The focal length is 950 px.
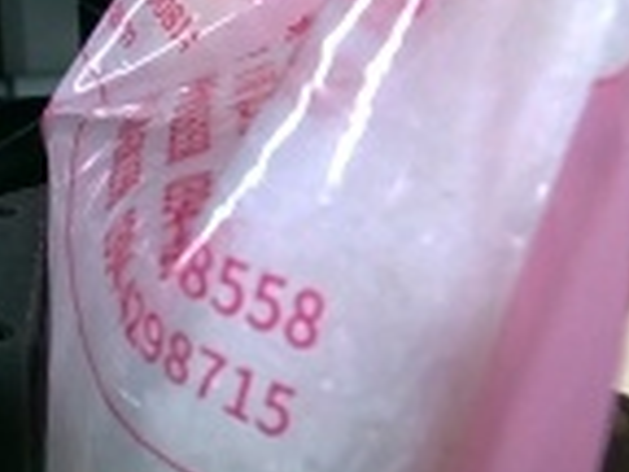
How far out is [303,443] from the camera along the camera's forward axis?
63 millimetres

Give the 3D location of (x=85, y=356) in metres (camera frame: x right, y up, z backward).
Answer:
(-0.018, -0.010, -0.074)

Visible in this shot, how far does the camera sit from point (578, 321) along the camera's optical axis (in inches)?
2.42

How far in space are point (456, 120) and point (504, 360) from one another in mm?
15

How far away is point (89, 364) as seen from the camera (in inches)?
2.87

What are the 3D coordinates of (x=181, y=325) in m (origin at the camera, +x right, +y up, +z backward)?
(-0.009, -0.006, -0.066)

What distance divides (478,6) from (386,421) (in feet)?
0.085

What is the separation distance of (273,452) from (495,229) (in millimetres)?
20

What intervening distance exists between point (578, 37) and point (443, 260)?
1.5 cm

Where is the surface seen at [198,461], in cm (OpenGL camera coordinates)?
(-0.8, -1.6, -6.5)

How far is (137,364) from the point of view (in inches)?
2.68

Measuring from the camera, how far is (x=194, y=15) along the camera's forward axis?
10.1 cm

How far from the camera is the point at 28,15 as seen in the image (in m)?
1.616

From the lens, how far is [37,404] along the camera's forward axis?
8.3 cm

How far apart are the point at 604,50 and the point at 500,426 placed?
0.023m

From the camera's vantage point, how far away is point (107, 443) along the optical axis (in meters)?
0.070

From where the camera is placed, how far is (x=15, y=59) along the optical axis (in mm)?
1636
